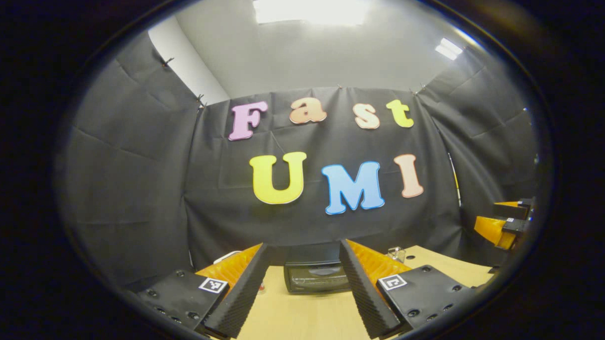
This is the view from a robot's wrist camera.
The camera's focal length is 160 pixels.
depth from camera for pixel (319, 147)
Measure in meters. around 0.990 meters
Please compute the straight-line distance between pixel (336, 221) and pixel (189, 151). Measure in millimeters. around 1155 millimeters
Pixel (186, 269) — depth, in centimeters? around 60.5 centimeters
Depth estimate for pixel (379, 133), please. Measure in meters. around 0.996 meters
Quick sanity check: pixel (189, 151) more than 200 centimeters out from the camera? no
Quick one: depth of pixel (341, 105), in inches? around 42.9 inches
